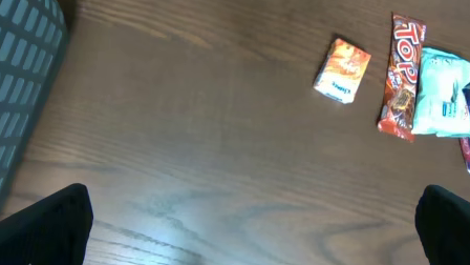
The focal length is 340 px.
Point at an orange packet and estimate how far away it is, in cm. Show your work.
Location: (340, 76)
Edge pixels: (331, 97), (354, 46)
Apparent size = sqrt((354 - 331)^2 + (97 - 46)^2) = 56 px
Actual size: about 7.7 cm
Depth = focal length * actual size / apparent size = 340 * 7.7 / 56 = 46.8 cm
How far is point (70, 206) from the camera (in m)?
0.09
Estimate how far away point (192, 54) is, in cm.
47.0
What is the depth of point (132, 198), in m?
0.43
